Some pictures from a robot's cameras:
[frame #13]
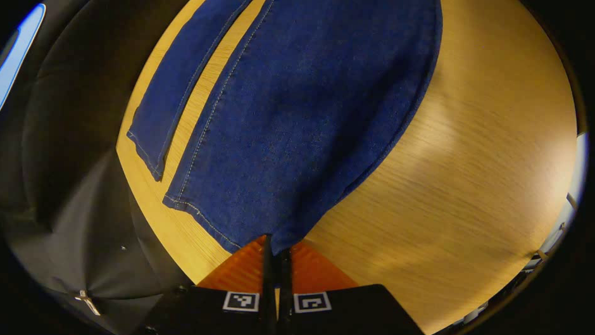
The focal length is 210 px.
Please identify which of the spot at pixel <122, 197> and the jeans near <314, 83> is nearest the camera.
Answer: The jeans near <314, 83>.
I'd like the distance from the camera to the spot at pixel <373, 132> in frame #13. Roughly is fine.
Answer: Roughly 5 inches.
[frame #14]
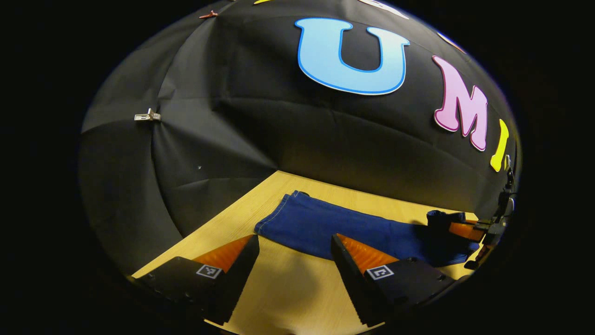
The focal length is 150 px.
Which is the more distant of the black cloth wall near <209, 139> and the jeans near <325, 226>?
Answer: The black cloth wall.
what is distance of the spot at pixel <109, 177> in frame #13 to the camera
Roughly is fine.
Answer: Roughly 14 inches.
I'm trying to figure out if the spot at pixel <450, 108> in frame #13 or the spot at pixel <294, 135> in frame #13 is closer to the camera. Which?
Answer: The spot at pixel <450, 108> in frame #13.
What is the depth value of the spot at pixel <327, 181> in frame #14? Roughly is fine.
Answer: Roughly 20 inches.
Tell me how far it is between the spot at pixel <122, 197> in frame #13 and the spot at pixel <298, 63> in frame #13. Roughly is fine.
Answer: Roughly 21 inches.
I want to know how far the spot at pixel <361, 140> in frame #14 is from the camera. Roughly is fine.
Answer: Roughly 15 inches.
